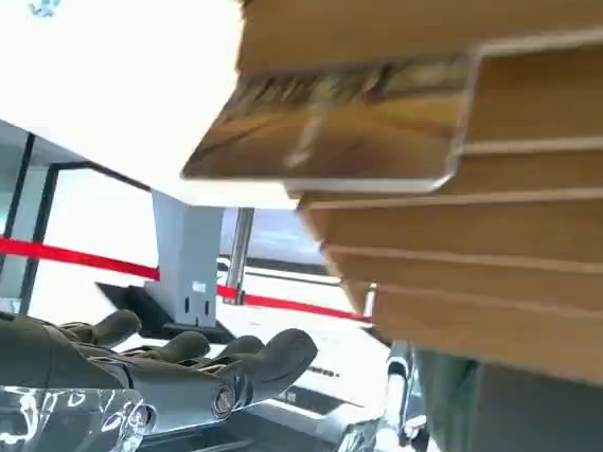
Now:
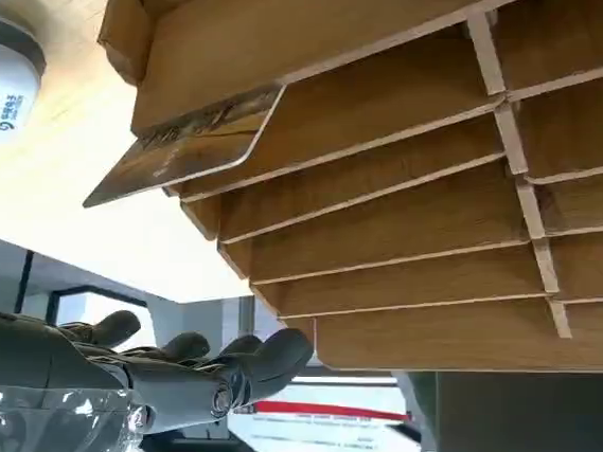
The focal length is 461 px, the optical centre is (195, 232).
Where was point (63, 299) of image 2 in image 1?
[61, 172]
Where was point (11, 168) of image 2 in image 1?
[37, 54]
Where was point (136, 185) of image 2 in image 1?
[256, 169]
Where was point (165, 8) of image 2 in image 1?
out of view
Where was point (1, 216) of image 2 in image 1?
[19, 102]
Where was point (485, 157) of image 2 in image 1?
out of view
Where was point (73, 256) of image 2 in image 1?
[91, 150]
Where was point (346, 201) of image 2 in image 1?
[485, 195]
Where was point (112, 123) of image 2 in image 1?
[167, 19]
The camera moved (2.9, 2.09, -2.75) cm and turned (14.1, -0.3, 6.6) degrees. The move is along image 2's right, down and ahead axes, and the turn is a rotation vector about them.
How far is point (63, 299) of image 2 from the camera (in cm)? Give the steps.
Match in image 1: (61, 172)
Lens distortion: small
Without the rotation = (61, 172) rotated by (-14.1, 0.3, -6.6) degrees = (64, 302)
Shift in y = 302 − 299 = 3 px, too small to triangulate
Depth ≈ 381.1 cm
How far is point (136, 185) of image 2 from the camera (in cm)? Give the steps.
Match in image 1: (256, 169)
Lens distortion: small
Without the rotation = (256, 169) rotated by (-14.1, 0.3, -6.6) degrees = (257, 276)
Shift in x = 257 − 136 = 121 px
Pixels from centre = 257 − 195 = 62 px
Depth = (focal length × move right − pixels from centre × move ahead) / shift = (461 × 2.9 − 62 × (-2.75)) / 121 = (1336.9 − (-170.5)) / 121 = 1507.4 / 121 = 12.5 cm
